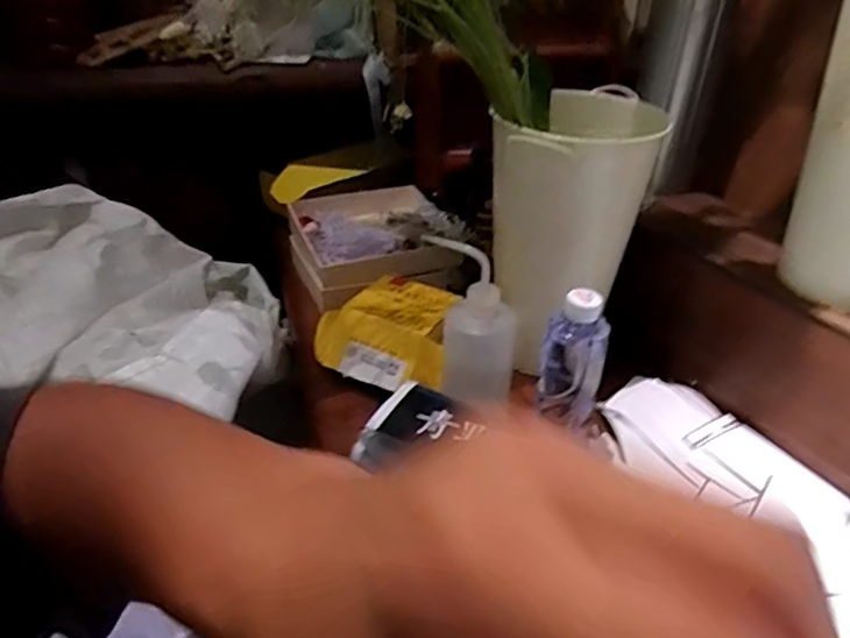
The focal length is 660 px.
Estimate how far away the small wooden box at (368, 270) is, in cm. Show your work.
Edge pixels: (308, 291), (462, 257)
Physical size ≈ 22.2 cm
Size in pixels = √((462 - 308)² + (291 - 257)²) = 158 px
Distance from the camera = focal length · physical size / size in pixels = 660 · 22.2 / 158 = 92.7 cm
